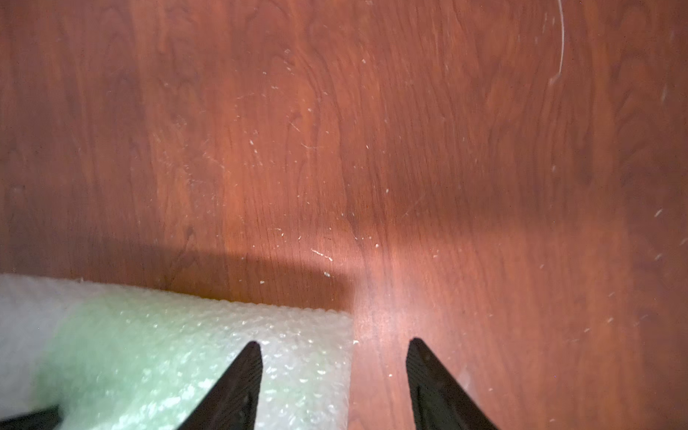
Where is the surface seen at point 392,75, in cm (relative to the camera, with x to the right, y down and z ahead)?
(3.8, -10.3, 19.8)

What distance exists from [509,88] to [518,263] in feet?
0.402

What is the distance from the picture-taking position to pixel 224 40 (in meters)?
0.210

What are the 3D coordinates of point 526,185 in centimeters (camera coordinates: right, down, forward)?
(13.6, -2.1, 18.9)

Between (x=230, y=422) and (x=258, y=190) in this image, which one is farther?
(x=258, y=190)

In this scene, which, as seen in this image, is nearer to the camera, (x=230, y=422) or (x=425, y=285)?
(x=230, y=422)

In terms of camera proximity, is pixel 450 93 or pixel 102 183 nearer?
pixel 450 93

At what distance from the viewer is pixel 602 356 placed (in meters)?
0.186

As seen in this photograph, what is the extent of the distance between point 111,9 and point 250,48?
13.9 cm

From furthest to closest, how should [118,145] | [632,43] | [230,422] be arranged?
[118,145]
[632,43]
[230,422]

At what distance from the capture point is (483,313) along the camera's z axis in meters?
0.193

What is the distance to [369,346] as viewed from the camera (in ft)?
0.658

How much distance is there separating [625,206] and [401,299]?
17.1 cm

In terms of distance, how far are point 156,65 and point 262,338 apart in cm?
23.6

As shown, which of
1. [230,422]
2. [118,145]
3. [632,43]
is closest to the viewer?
[230,422]

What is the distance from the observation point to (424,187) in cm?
19.6

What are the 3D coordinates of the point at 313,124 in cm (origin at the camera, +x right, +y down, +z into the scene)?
(-2.5, -6.9, 20.3)

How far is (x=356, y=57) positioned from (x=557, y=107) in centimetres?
15.4

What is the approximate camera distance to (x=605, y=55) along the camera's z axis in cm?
18.4

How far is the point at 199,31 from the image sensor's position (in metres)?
0.212

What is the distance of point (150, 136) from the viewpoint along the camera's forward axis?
0.216 meters

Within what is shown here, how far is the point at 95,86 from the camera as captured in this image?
22.0 centimetres

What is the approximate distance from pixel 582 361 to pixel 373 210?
7.24 inches
